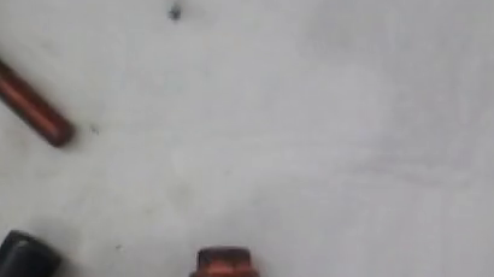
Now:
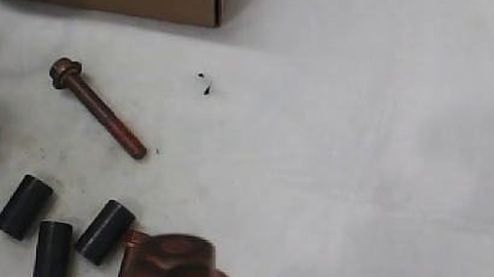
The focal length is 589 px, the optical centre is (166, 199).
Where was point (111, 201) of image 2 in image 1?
[12, 234]
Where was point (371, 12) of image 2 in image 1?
out of view
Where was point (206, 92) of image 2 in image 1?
[174, 14]
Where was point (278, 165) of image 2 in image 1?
[315, 139]
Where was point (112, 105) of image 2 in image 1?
[3, 49]
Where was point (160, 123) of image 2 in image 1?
[95, 77]
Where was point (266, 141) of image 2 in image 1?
[290, 96]
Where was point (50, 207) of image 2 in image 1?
out of view
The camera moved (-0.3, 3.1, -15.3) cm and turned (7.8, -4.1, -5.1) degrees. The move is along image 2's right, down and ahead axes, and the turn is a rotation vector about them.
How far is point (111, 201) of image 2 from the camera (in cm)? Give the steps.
In image 1: (12, 234)
Lens distortion: small
Without the rotation = (12, 234) rotated by (-7.8, 4.1, 5.1) degrees = (48, 302)
Disparity in y = 302 - 201 = 101 px
Pixels from centre = 302 - 199 = 103 px
Depth = (focal length * move down - pixels from centre * move ahead) / disparity = (589 * 3.1 - 103 * (-15.3)) / 101 = (1825.9 - (-1575.9)) / 101 = 3401.8 / 101 = 33.7 cm
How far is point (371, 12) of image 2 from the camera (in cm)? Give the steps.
In image 1: out of view, so can't triangulate
Estimated depth ≈ 35.5 cm
